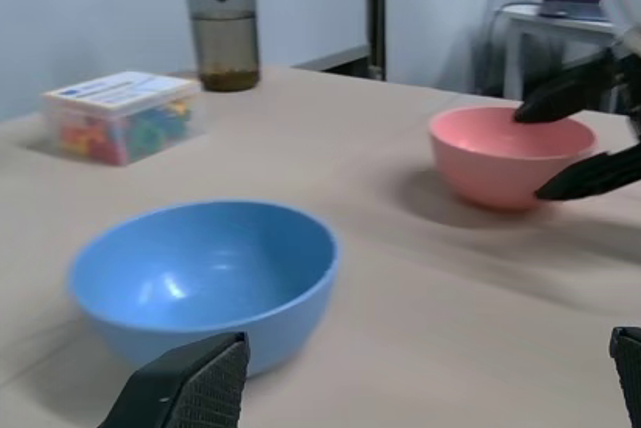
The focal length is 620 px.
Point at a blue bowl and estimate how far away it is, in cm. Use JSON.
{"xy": [207, 279], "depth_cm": 37.3}
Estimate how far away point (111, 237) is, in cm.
34.6
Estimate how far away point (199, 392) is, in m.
0.080
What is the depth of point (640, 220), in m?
0.462
